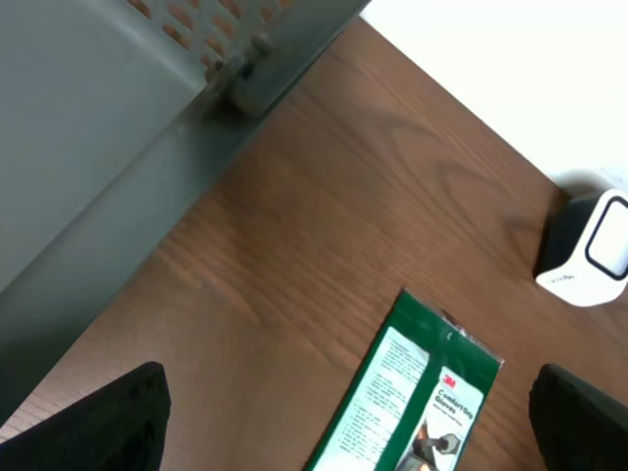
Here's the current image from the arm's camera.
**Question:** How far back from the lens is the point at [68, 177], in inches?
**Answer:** Looks like 14 inches.

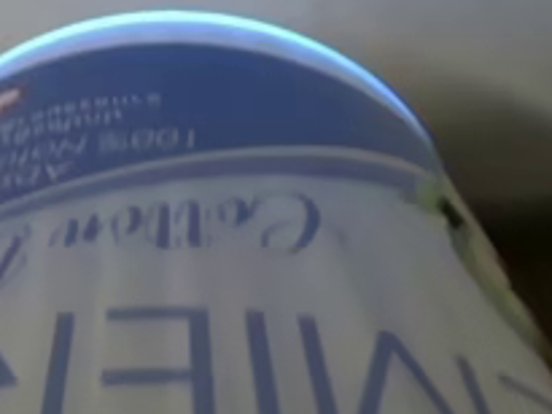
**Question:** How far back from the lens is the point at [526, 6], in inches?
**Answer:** Looks like 8 inches.

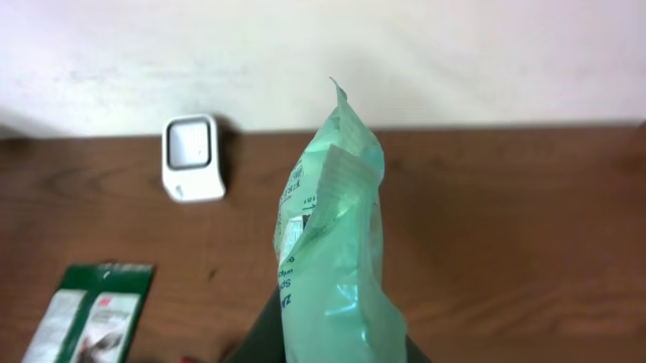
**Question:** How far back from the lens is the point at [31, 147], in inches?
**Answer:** Looks like 25 inches.

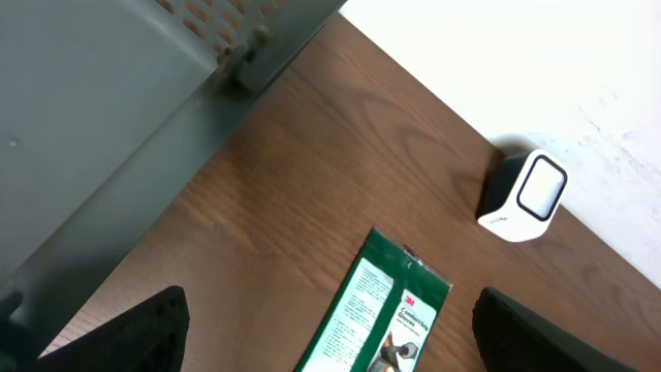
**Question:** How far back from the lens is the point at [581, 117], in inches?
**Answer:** Looks like 18 inches.

